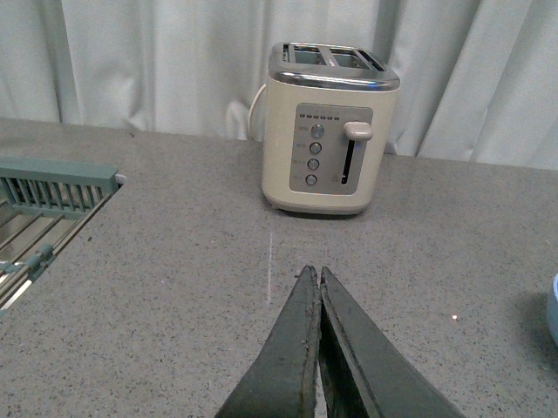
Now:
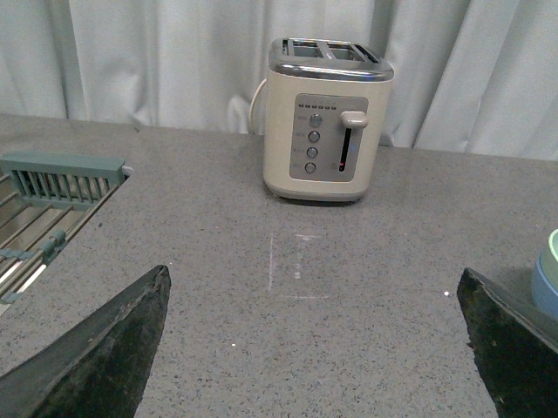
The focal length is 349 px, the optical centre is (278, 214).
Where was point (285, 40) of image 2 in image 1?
[286, 45]
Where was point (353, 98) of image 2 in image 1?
[357, 108]
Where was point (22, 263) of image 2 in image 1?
[8, 276]
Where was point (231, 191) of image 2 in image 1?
[228, 201]
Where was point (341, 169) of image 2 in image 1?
[343, 181]
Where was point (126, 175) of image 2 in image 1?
[120, 183]
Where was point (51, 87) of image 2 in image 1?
[44, 90]
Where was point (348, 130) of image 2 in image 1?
[351, 141]
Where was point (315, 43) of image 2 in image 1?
[317, 48]
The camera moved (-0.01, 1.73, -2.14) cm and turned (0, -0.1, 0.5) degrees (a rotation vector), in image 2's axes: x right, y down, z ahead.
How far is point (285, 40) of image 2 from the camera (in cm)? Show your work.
Match in image 1: (286, 45)
Lens distortion: small
Without the rotation = (286, 45) rotated by (0, 0.1, -0.5) degrees = (285, 45)
Disparity in y = 45 - 40 = 5 px, too small to triangulate
Depth by eye: about 56.2 cm
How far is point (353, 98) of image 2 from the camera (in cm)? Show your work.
Match in image 1: (357, 108)
Lens distortion: small
Without the rotation = (357, 108) rotated by (0, 0.1, -0.5) degrees = (357, 107)
Disparity in y = 107 - 98 = 9 px, too small to triangulate
Depth by eye: about 40.6 cm
